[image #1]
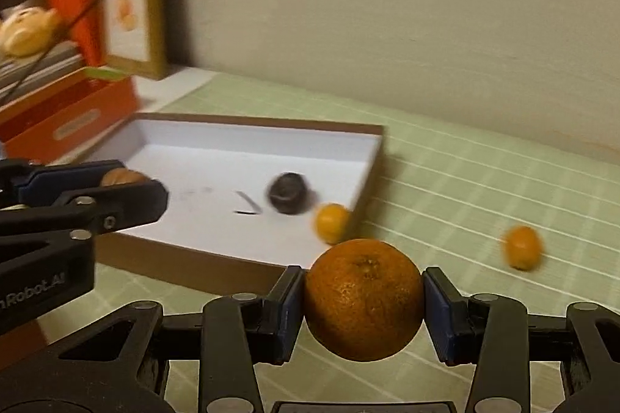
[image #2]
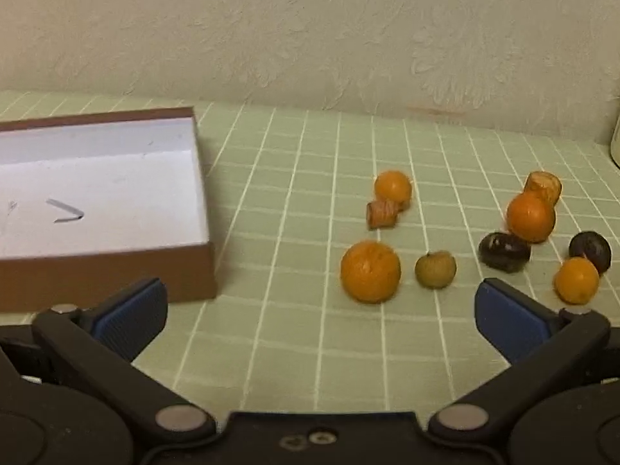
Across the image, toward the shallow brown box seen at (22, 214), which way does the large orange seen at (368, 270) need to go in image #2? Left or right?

Left

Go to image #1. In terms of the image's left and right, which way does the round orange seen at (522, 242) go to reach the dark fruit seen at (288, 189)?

Left

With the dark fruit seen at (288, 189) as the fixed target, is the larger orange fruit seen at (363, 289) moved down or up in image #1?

Up

